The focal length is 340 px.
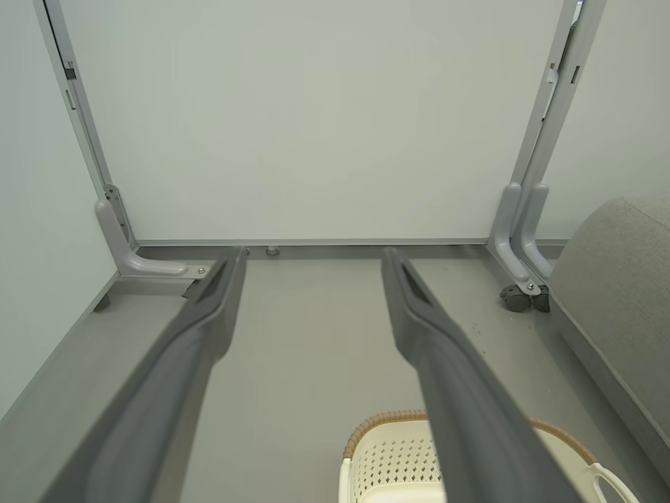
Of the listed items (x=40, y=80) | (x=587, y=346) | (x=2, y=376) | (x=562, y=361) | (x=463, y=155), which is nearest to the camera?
(x=2, y=376)

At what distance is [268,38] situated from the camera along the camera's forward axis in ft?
2.271

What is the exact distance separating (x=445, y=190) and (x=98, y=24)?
857 millimetres

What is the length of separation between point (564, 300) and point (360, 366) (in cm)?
42.6

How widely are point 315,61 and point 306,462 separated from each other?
77.2cm

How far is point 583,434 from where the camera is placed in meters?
0.617

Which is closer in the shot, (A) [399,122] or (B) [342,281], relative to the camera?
(A) [399,122]

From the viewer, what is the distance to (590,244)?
657 millimetres

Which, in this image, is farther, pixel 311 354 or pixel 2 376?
pixel 311 354

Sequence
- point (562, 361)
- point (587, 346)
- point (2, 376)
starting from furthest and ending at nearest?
point (562, 361) → point (587, 346) → point (2, 376)

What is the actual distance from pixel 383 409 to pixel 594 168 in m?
0.798

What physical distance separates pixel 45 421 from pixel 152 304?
0.334 meters

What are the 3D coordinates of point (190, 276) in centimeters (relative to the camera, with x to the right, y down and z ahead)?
(-35.7, 6.3, 81.4)

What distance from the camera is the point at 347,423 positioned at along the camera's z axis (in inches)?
24.13

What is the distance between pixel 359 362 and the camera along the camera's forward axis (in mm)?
726

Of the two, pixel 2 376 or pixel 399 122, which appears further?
pixel 399 122

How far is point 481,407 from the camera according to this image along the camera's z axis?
0.218ft

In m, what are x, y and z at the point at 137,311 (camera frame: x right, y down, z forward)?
(-0.496, 0.150, 0.808)

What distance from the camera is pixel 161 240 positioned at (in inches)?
36.41

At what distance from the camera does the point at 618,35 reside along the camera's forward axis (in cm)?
73.7

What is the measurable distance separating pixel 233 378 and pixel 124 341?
0.282 m

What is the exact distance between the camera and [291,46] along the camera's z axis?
704 millimetres

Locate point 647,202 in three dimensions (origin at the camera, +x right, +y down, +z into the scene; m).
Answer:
(0.520, -0.081, 0.597)
